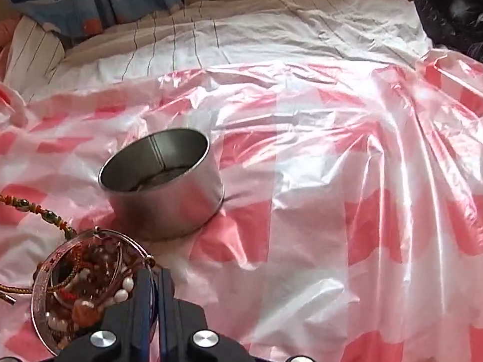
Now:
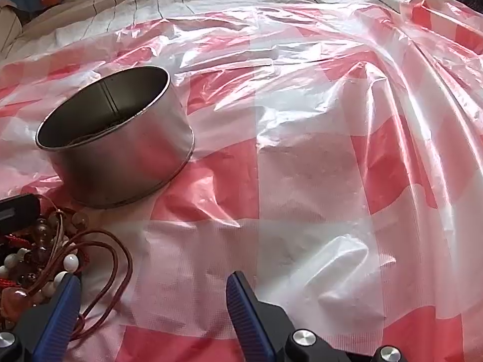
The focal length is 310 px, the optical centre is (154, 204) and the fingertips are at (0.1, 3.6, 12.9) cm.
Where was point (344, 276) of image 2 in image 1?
[323, 307]
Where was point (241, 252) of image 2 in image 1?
[253, 286]
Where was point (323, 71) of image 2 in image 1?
[332, 141]
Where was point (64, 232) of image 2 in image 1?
[123, 261]
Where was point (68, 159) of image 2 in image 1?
[124, 202]
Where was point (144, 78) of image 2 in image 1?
[188, 138]
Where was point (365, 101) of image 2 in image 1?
[362, 173]
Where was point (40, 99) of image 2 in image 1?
[92, 138]
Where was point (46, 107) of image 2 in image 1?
[99, 148]
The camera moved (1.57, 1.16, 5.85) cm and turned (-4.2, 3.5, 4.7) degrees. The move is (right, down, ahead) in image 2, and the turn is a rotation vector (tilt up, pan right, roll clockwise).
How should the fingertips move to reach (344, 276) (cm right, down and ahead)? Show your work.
In image 1: (323, 307)
Lens distortion: too large to triangulate
Depth ≈ 10.9 cm
Right of the camera ≈ 7.9 cm
Down from the camera ≈ 3.0 cm
From the fingertips = (right, down, depth) - fingertips = (7.9, 3.0, 10.9) - (0.1, 3.6, 12.9) = (7.8, -0.6, -2.0) cm
If I closed now, would that point be between the fingertips? no
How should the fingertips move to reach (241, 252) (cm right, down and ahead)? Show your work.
In image 1: (253, 286)
Lens distortion: small
Without the rotation = (253, 286) rotated by (4.2, -3.5, -4.7) degrees = (236, 254)
Shift in x = 236 - 241 = -5 px, too small to triangulate
Depth ≈ 13.8 cm
Right of the camera = (x - centre x) × depth / focal length = (241 - 154) × 13.8 / 310 = 3.9 cm
Down from the camera = (y - centre y) × depth / focal length = (252 - 204) × 13.8 / 310 = 2.1 cm
From the fingertips = (right, down, depth) - fingertips = (3.9, 2.1, 13.8) - (0.1, 3.6, 12.9) = (3.8, -1.5, 0.9) cm
If I closed now, would that point be between the fingertips? maybe
